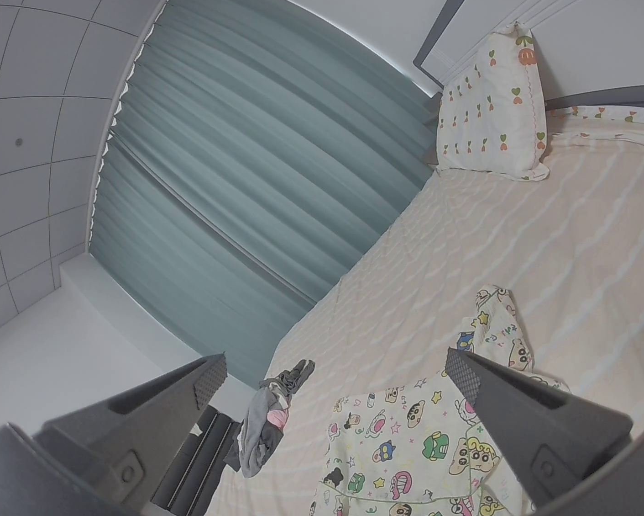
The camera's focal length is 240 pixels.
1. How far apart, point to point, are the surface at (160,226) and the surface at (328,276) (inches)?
Measured in 3D, the distance from the surface at (160,226) to the surface at (328,276) is 62.2 in.
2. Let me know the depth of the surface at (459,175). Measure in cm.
The estimated depth of the surface at (459,175) from the camera is 80.1 cm.
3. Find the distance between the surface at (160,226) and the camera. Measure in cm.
Along the camera's viewing axis, the surface at (160,226) is 190.1 cm out.
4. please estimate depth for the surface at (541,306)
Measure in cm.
The surface at (541,306) appears at a camera distance of 28.0 cm.
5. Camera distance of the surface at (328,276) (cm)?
The surface at (328,276) appears at a camera distance of 180.0 cm.
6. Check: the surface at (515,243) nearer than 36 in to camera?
yep
